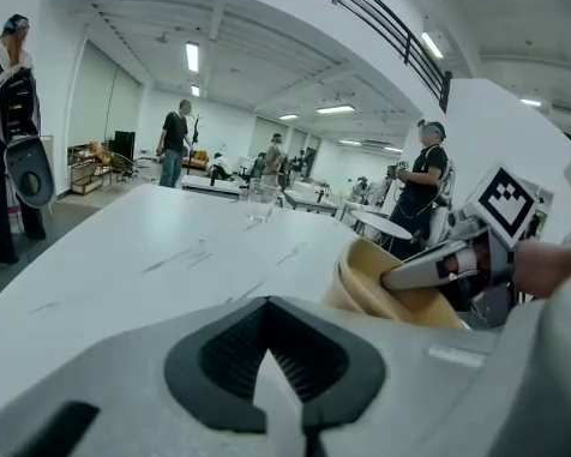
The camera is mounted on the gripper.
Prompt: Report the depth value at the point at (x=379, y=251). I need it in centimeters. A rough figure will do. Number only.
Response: 21

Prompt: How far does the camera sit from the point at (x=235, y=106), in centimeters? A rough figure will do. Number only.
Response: 455

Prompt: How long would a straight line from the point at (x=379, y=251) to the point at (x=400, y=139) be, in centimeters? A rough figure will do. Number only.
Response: 598

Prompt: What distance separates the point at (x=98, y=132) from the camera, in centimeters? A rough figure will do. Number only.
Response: 226

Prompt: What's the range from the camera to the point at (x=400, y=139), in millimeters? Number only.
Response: 4540

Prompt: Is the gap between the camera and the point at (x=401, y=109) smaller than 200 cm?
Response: no

